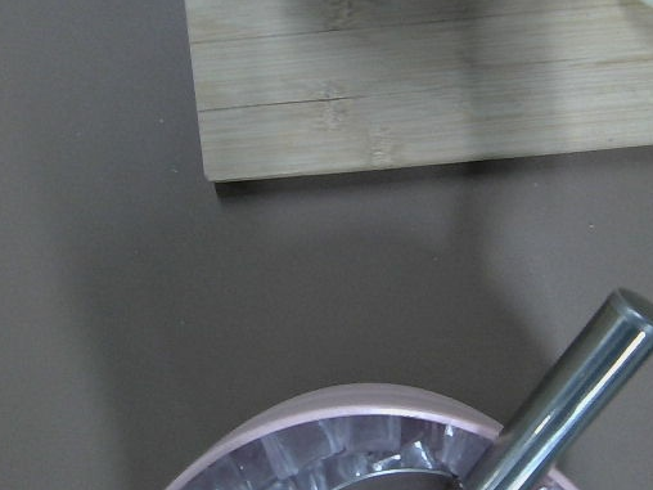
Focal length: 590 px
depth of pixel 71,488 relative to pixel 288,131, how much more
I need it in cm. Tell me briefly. Roughly 5.1 cm farther from the camera.
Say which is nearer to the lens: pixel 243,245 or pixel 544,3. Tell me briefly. It's pixel 544,3.
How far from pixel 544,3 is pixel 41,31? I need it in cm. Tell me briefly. 24.0 cm or so.
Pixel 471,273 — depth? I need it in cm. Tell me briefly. 29.4 cm or so.
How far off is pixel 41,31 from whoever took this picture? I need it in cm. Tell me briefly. It's about 29.5 cm away.
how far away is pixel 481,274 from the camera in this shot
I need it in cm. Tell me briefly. Looks like 29.3 cm.
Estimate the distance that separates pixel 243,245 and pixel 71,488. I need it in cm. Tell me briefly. About 16.0 cm apart.
